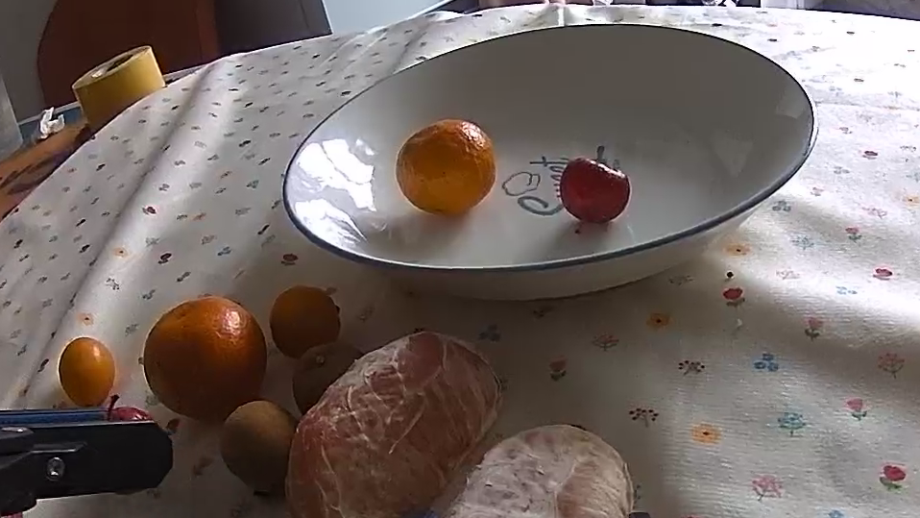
Select the object that is smaller in real life: the mandarin or the small red fruit at column 593, row 187.
Answer:
The small red fruit
The mandarin: which way does the small red fruit at column 593, row 187 have to move to get there, right or left?
Answer:
Left
Taking the mandarin as reference, does the white bowl at column 788, row 106 lie to the right or left of it in the picture?
Answer:
Right
Looking at the frame, which way is the small red fruit at column 593, row 187 from the white bowl at column 788, row 106, up or down?
Answer:
Down
